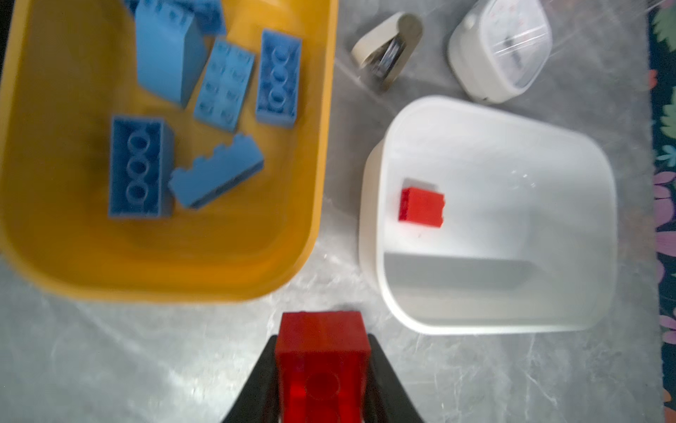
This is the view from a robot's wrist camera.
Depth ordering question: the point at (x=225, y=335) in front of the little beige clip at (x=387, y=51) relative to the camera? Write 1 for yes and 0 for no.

1

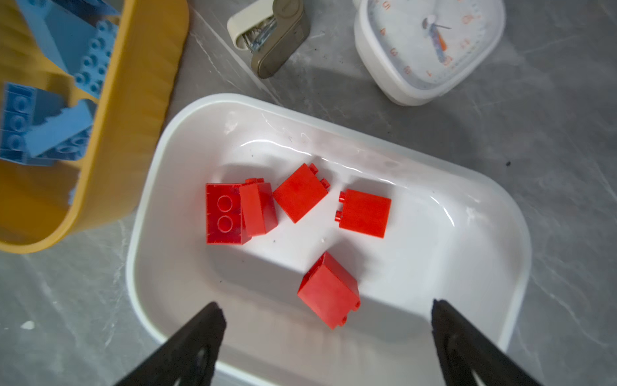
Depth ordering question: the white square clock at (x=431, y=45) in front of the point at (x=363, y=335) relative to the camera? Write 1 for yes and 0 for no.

1

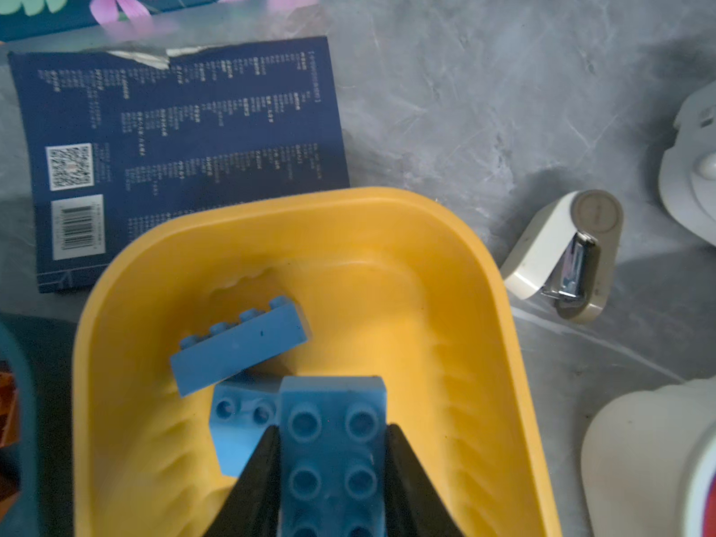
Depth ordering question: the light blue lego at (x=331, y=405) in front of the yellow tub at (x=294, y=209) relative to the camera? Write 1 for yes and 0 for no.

1

